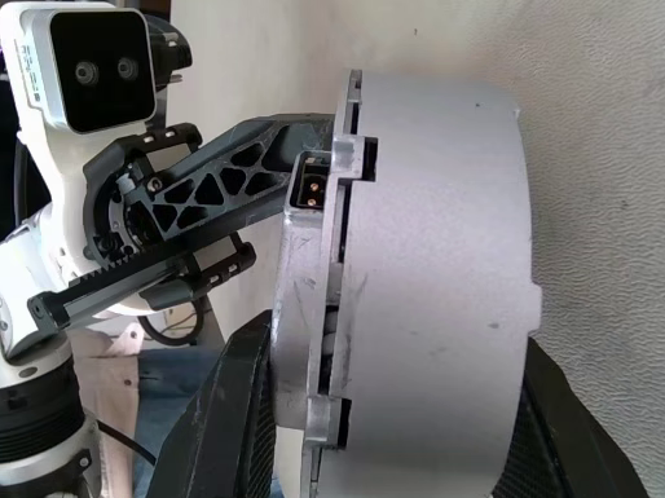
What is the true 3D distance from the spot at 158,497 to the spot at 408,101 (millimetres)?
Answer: 69 mm.
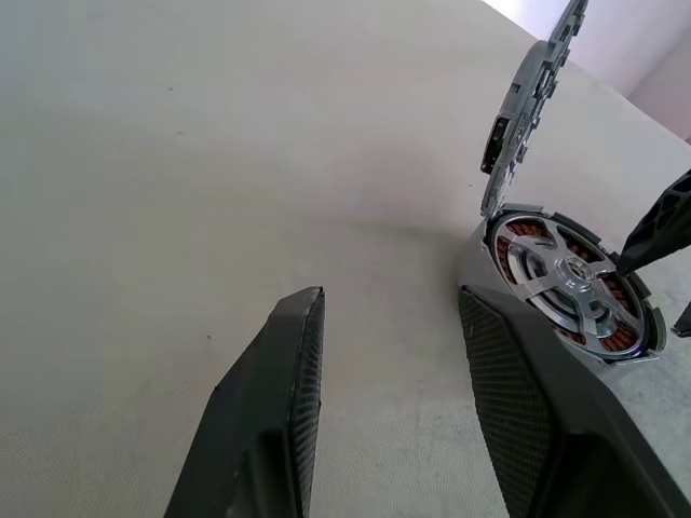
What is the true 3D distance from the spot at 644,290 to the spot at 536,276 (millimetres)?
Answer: 65 mm.
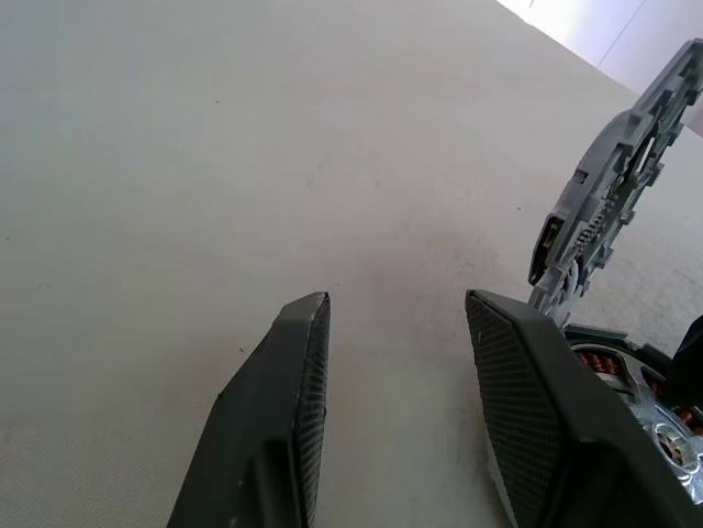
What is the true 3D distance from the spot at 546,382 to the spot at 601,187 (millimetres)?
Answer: 72 mm.
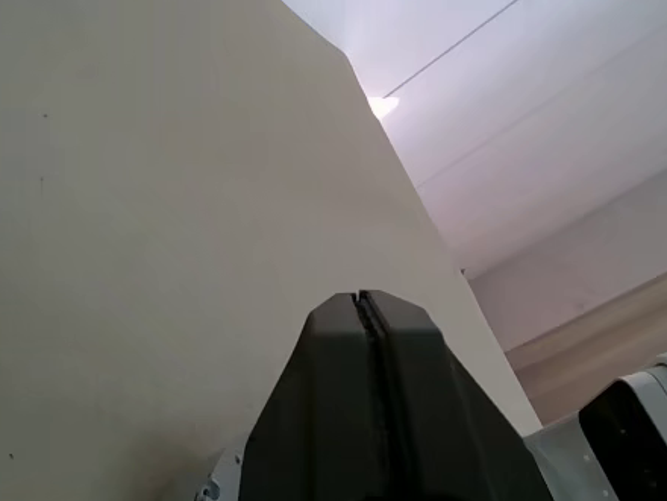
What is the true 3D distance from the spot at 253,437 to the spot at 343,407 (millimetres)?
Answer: 12 mm.
